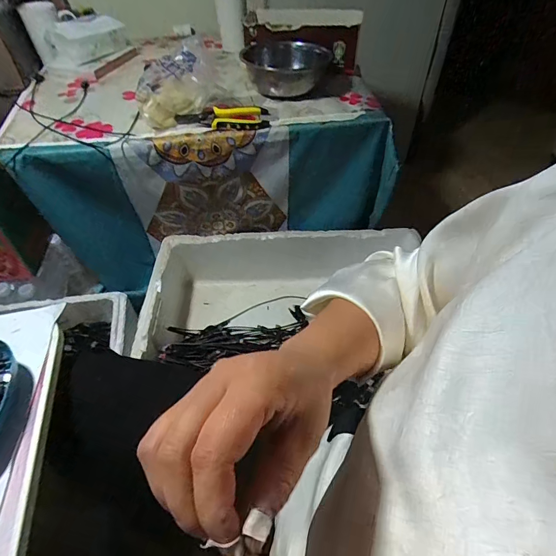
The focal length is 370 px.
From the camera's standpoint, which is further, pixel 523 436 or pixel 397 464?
pixel 397 464

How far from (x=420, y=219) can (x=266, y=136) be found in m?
0.405

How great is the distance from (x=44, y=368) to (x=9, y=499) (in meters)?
0.119

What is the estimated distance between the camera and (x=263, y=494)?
16.9 centimetres

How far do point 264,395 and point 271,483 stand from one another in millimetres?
40

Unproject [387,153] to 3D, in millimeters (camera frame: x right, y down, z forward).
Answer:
(218, -248, 746)

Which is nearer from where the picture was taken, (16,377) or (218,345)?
(16,377)

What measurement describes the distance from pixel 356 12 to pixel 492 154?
41.1cm

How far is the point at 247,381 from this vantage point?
0.180 m

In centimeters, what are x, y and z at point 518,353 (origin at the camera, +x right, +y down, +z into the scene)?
(13.3, 4.2, 20.7)

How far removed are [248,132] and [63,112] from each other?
0.368m

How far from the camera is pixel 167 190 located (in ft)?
2.384

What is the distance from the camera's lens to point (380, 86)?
0.909m

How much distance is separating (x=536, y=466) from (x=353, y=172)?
26.49 inches

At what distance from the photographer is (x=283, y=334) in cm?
78.6

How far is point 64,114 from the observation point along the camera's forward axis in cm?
71.2

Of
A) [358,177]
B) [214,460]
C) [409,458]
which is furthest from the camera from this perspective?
[358,177]

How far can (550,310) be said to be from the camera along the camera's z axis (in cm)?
20.2

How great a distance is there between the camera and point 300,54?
79.2cm

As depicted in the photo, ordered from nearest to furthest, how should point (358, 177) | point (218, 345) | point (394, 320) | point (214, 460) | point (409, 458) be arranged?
point (214, 460) < point (409, 458) < point (394, 320) < point (218, 345) < point (358, 177)

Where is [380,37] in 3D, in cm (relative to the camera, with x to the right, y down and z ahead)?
(18.3, -42.8, 66.4)

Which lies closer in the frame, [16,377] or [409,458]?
[409,458]

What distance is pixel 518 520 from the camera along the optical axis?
17.6 centimetres
